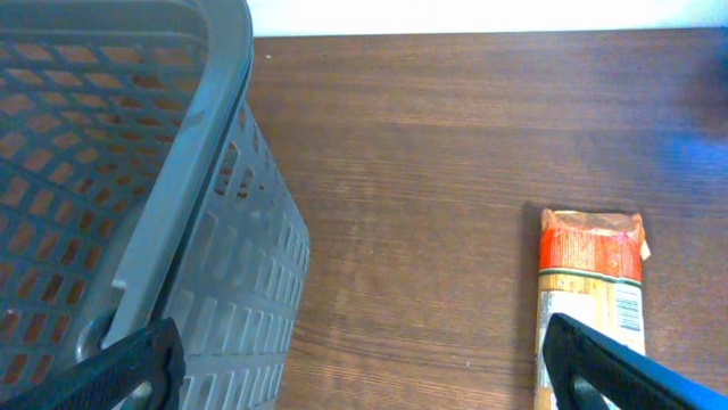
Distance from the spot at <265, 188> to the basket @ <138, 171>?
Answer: Around 25.2 cm, point to point.
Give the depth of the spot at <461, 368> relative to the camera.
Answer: 34.4 cm from the camera.
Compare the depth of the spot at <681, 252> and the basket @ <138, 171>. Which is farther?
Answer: I think the basket @ <138, 171>.
